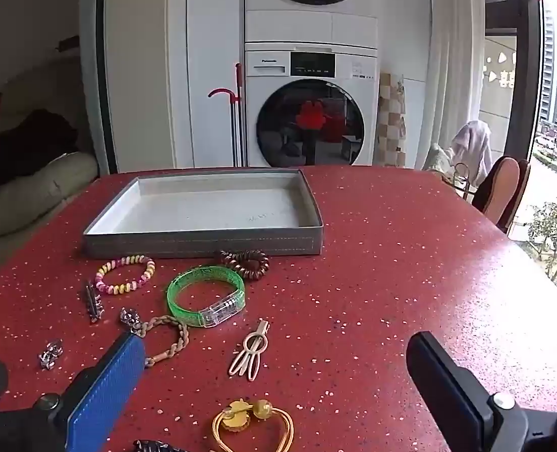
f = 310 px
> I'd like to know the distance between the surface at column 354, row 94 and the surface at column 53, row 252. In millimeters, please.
1315 mm
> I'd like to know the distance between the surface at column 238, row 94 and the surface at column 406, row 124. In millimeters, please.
919 mm
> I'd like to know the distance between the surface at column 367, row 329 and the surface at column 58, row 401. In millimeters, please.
244 mm
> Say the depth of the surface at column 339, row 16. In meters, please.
1.119 m
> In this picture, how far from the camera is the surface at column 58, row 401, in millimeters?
56 mm
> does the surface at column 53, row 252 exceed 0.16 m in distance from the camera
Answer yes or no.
yes
